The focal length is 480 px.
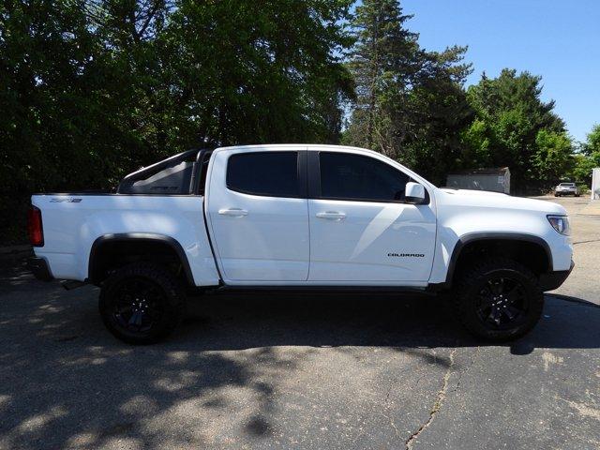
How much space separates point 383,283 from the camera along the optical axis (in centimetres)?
441

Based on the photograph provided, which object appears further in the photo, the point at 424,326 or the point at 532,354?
the point at 424,326

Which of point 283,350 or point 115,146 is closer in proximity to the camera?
point 283,350

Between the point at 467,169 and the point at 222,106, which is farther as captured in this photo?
the point at 467,169

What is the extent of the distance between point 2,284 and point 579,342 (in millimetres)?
7300

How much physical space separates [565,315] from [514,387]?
7.35 feet

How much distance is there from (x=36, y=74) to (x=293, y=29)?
9.37 metres

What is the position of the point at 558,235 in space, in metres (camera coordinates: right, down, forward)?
(2.35, 0.10, 4.38)

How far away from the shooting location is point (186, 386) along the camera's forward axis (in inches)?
142

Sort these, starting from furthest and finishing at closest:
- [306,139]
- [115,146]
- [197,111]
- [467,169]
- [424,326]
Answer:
[467,169]
[306,139]
[197,111]
[115,146]
[424,326]

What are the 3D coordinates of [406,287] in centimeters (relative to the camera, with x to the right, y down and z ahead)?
(98, 57, 442)

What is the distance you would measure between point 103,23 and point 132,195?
7786 mm

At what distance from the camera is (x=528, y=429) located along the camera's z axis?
119 inches

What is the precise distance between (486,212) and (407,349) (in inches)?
56.2

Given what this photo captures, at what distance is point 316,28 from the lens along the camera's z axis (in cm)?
1581

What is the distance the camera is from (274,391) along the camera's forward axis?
3527 millimetres

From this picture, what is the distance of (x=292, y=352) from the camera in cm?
426

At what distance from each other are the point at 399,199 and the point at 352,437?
219 cm

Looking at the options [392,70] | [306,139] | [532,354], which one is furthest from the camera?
[392,70]

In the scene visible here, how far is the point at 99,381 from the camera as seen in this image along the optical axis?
3.68 metres

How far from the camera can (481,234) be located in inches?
168

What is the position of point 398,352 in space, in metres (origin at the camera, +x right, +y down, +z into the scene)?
(0.88, 1.13, 4.29)

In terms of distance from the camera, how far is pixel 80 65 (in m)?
8.46
